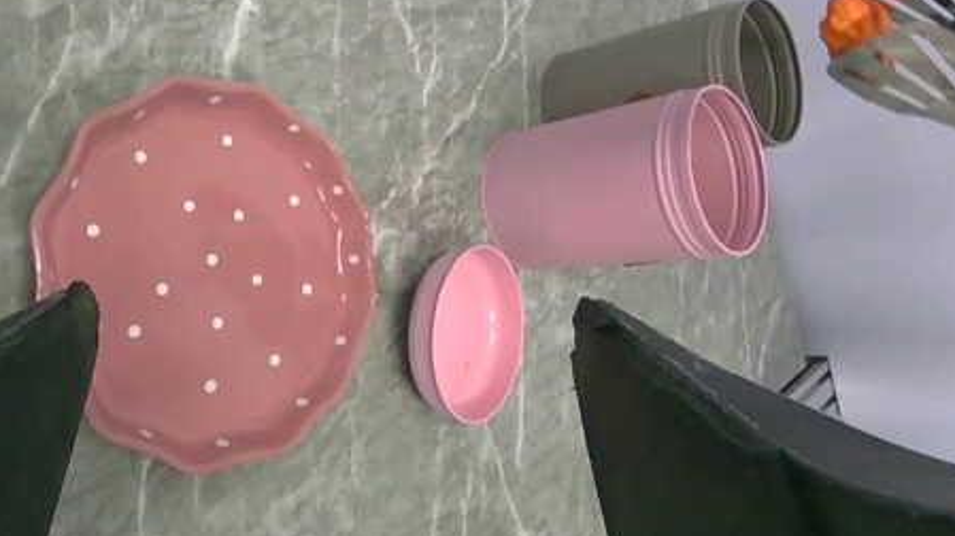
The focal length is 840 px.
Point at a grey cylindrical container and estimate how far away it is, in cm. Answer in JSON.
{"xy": [630, 71], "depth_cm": 59.2}
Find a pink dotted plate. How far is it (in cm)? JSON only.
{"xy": [209, 218], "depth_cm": 43.1}
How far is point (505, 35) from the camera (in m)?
0.626
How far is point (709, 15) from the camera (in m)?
0.560
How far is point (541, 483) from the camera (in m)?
0.597
